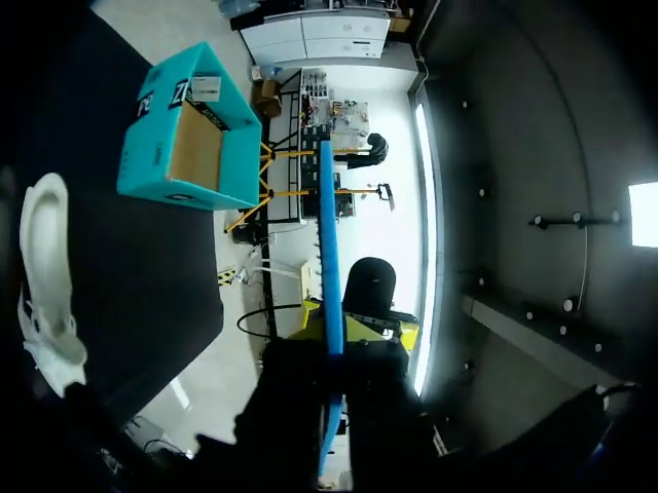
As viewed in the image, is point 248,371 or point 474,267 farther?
point 474,267

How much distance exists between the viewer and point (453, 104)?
2815 mm

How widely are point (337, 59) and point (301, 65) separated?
55.6 cm

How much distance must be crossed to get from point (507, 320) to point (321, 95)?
4.11 m

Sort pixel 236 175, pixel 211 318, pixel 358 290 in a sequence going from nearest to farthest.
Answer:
pixel 358 290 < pixel 211 318 < pixel 236 175

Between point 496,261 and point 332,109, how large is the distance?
11.237 ft

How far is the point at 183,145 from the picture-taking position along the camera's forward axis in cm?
41.0

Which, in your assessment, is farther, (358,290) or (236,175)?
(236,175)

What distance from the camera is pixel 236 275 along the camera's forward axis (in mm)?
2287

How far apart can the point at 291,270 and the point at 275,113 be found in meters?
2.45

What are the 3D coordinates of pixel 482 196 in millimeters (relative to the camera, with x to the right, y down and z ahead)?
(2304, -692, 2738)

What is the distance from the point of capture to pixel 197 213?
521 millimetres

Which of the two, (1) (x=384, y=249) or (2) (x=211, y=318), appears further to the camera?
(1) (x=384, y=249)

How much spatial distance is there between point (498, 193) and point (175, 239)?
3.44 metres

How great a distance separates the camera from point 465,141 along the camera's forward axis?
2874 millimetres

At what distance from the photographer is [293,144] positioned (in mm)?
2930

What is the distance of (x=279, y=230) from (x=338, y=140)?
5.048ft

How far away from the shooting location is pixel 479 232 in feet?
9.38

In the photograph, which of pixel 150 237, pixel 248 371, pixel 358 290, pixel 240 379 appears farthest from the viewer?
pixel 248 371

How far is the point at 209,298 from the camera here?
559 millimetres

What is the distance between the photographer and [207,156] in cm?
53.1

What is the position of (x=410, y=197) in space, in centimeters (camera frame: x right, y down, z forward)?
(118.0, -67.2, 314.9)

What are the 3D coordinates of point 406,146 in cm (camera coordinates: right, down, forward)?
(118.0, -154.6, 315.1)
